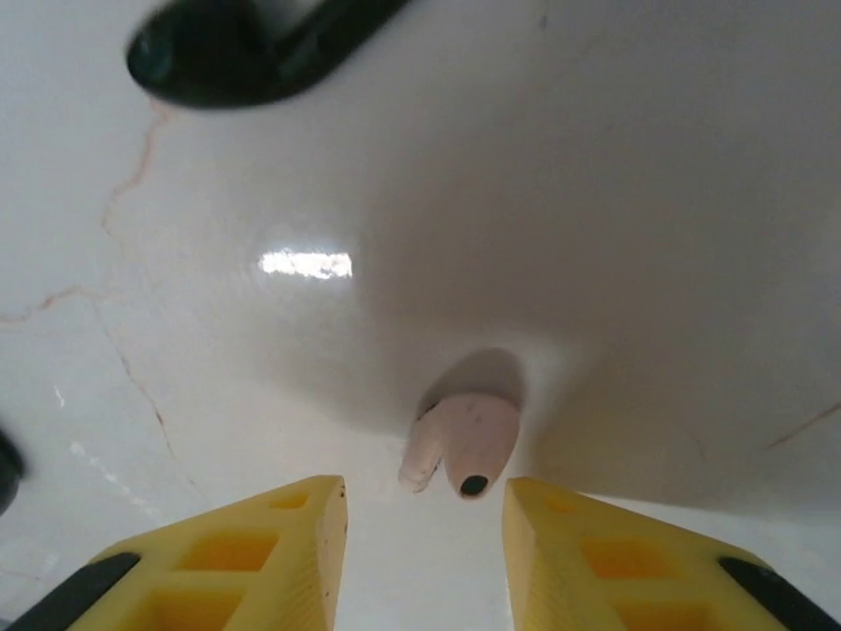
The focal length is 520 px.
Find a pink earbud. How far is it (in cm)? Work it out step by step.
Location: (468, 433)
Opposite edges: (449, 482), (477, 393)
Apparent size = sqrt((477 - 449)^2 + (482 - 393)^2) = 93 px
Real size ≈ 1.5 cm
Distance = focal length * real size / apparent size = 520 * 1.5 / 93 = 8.4 cm
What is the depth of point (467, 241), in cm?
7.3
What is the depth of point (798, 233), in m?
0.060
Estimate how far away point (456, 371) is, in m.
0.087
